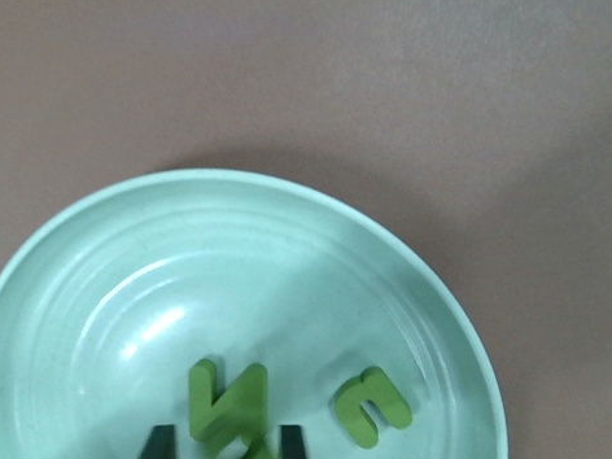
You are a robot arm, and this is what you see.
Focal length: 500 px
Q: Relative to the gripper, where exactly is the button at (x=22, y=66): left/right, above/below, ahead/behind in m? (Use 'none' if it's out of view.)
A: none
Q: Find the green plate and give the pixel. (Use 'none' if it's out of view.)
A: (x=103, y=291)
